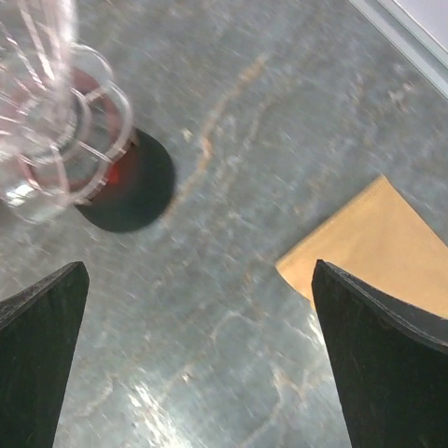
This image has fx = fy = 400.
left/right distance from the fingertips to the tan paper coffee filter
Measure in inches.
5.4 inches to the right
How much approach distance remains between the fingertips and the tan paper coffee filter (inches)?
roughly 4.2 inches
